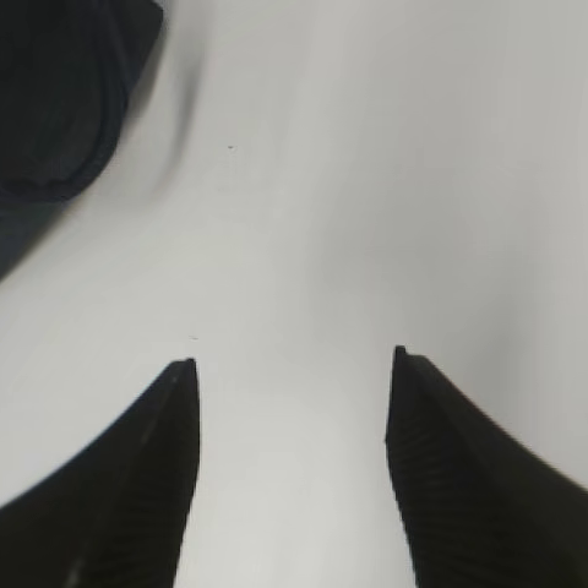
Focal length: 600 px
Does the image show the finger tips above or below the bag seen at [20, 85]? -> Below.
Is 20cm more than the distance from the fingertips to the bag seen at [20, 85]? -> Nope.
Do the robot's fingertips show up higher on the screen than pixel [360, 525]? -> Yep.
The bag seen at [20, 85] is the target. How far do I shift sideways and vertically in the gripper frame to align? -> Left by 12.7cm and up by 3.5cm.
